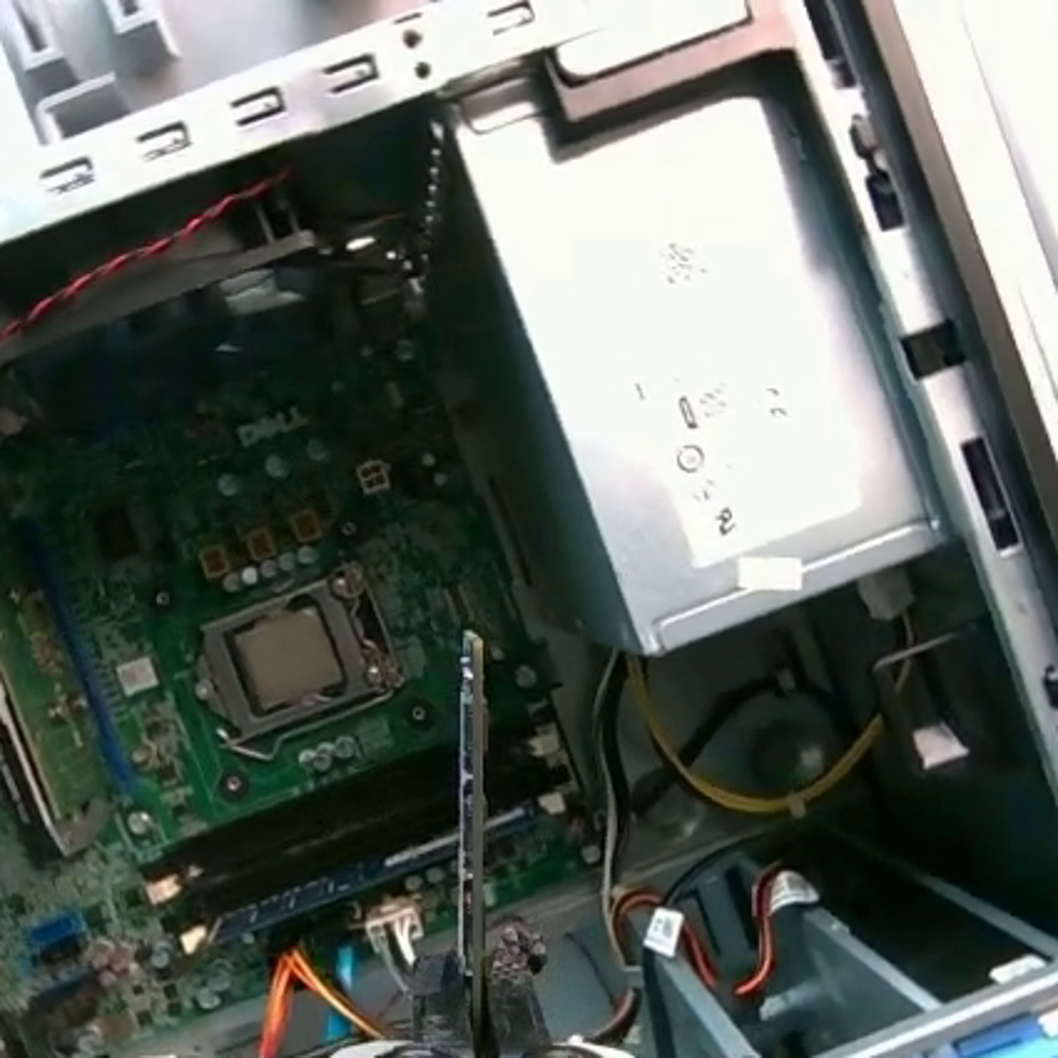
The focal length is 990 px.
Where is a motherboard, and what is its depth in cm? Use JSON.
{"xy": [155, 641], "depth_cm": 37.3}
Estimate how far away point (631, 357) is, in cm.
23.3
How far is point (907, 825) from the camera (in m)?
0.35
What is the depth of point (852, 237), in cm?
23.1
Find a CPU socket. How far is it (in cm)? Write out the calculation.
Position in the image: (299, 658)
Opposite edges: (205, 698), (381, 623)
Apparent span = sqrt((381 - 205)^2 + (698 - 623)^2) = 191 px
True span: about 7.2 cm
Depth = focal length * true span / apparent span = 990 * 7.2 / 191 = 37.3 cm
